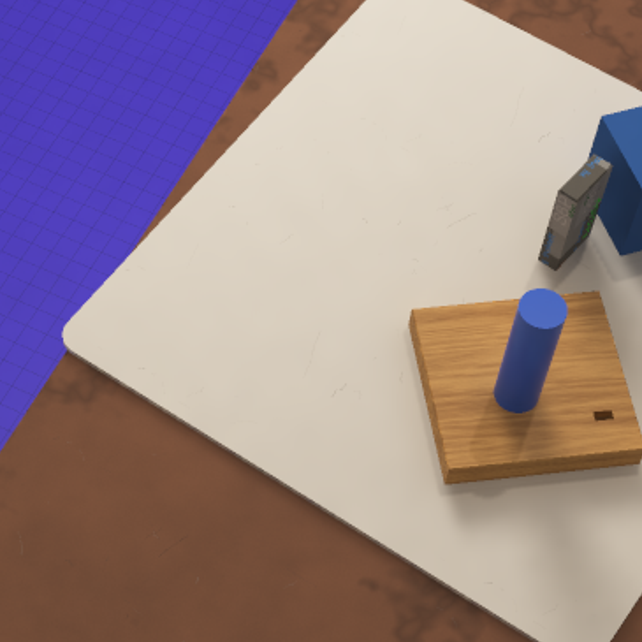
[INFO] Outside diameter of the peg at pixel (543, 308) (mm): 20
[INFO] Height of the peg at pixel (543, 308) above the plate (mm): 66
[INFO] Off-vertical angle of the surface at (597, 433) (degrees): 90
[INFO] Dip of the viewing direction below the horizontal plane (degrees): 55
